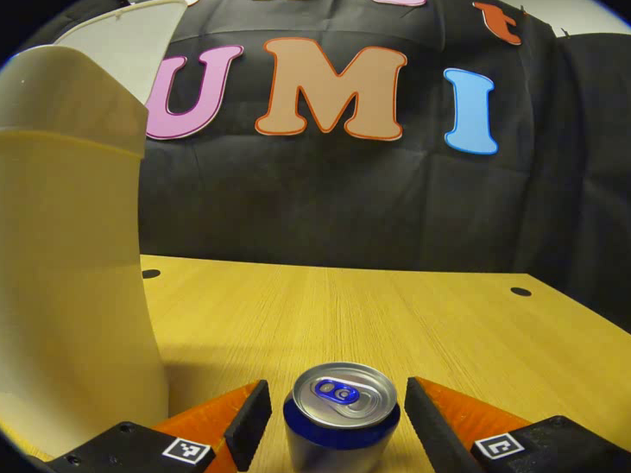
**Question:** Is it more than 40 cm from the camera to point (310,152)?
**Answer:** Yes.

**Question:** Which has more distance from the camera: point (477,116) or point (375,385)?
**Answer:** Point (477,116).

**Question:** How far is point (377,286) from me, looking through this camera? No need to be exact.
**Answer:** ~51 cm.

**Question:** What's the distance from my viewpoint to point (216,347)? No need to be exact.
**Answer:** ~29 cm.

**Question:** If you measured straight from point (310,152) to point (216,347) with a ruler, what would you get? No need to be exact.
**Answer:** ~47 cm.

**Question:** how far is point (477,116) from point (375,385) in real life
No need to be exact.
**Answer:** ~70 cm.

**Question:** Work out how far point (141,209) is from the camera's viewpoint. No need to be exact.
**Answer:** ~61 cm.

